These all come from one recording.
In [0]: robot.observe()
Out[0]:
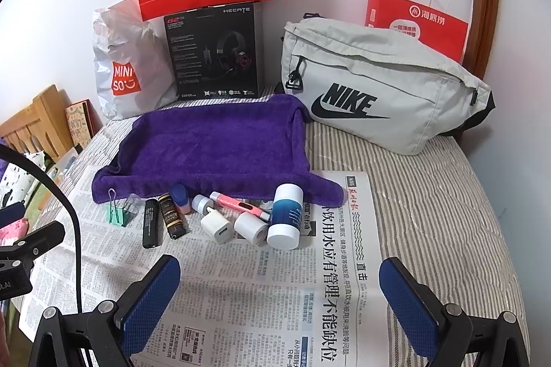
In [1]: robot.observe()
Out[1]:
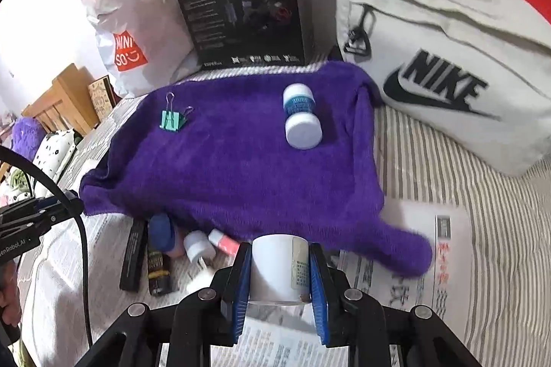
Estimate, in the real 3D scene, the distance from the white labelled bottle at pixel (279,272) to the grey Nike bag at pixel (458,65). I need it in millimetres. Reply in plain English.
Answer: It's about 245 millimetres.
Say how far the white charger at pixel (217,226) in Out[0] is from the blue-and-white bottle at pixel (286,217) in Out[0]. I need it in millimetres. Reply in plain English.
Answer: Best guess: 80 millimetres.
